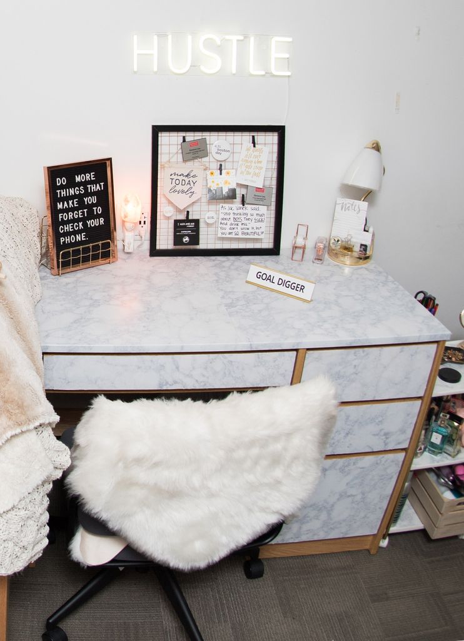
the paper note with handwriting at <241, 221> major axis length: 13 centimeters
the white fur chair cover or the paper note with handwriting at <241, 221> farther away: the paper note with handwriting
